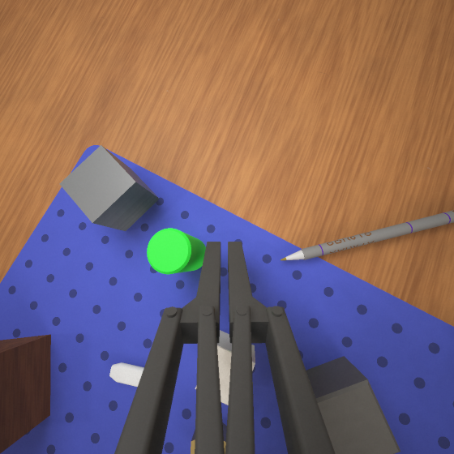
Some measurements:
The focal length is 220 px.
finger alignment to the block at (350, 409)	right by 6.7 cm, down by 5.5 cm
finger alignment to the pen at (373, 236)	right by 10.4 cm, up by 0.6 cm
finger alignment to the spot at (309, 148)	right by 6.9 cm, up by 5.4 cm
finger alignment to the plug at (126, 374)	left by 7.1 cm, down by 8.3 cm
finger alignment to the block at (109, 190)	left by 7.6 cm, up by 3.6 cm
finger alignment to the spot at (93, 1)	left by 13.3 cm, up by 17.7 cm
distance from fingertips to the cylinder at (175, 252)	3.7 cm
